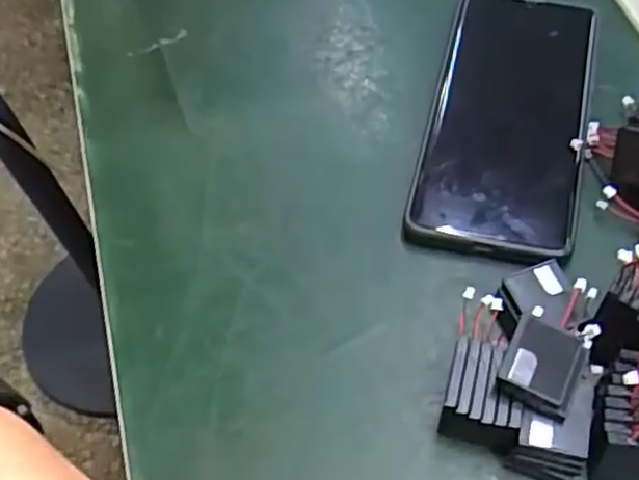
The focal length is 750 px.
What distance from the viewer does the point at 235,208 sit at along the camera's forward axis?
35.9cm

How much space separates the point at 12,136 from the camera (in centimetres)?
77.8

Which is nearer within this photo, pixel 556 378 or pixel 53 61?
pixel 556 378

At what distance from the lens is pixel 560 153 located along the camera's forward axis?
13.68 inches

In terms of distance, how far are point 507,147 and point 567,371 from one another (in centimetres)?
13.2

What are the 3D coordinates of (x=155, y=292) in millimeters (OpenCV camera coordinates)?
(-71, 23, 334)

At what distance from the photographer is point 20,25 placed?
1501 millimetres

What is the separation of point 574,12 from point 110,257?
267 mm

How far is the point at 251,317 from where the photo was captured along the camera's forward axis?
1.064 ft

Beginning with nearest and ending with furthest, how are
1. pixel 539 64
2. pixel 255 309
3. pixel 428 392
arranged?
pixel 428 392 < pixel 255 309 < pixel 539 64

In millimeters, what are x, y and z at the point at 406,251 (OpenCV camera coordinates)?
(39, 5, 336)

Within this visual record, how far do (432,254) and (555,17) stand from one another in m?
0.159

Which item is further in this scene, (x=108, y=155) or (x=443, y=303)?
(x=108, y=155)

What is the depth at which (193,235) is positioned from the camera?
0.350 metres

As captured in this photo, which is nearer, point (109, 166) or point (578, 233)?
point (578, 233)

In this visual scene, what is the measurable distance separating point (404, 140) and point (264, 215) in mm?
80

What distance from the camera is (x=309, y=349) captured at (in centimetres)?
31.4

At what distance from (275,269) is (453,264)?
3.11 inches

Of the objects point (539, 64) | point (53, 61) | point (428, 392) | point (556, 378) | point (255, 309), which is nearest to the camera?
point (556, 378)

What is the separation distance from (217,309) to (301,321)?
0.036 metres

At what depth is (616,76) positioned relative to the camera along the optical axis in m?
0.389

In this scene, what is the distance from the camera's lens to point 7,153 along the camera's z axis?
2.599 feet

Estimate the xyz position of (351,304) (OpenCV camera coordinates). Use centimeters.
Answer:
(1.4, 2.8, 32.5)
